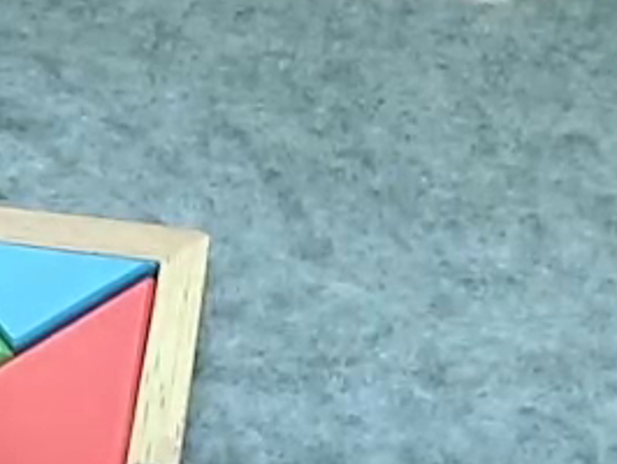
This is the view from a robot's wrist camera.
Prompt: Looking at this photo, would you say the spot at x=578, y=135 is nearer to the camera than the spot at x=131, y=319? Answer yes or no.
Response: No

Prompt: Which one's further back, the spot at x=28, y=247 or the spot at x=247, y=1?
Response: The spot at x=247, y=1

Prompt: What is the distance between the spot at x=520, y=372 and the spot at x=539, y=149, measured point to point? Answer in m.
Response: 0.063 metres

